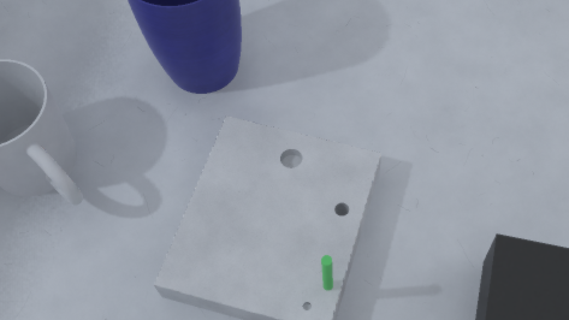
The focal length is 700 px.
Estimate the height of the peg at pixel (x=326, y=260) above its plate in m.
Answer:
0.046
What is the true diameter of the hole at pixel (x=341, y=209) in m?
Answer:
0.011
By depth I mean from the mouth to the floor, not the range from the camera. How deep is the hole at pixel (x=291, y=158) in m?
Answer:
0.009
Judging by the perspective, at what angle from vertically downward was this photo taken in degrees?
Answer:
30
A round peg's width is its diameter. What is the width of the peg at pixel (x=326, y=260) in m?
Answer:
0.007
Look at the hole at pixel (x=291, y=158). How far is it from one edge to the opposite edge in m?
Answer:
0.016
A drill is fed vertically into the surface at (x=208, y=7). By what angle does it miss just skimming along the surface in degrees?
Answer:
0
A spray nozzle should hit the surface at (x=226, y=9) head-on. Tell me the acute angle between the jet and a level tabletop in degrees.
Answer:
1
